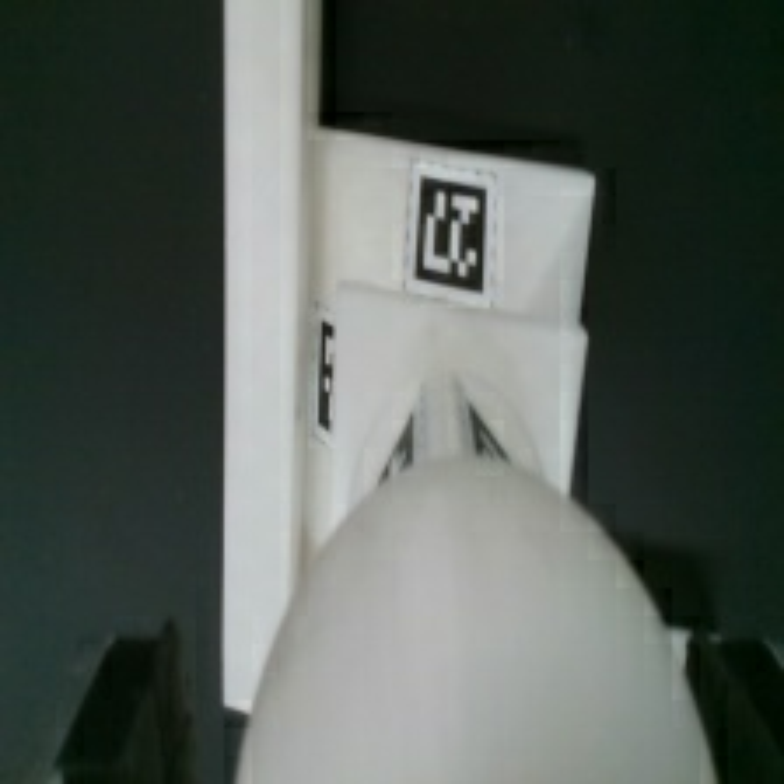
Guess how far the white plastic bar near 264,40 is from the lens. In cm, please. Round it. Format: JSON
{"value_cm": 14}
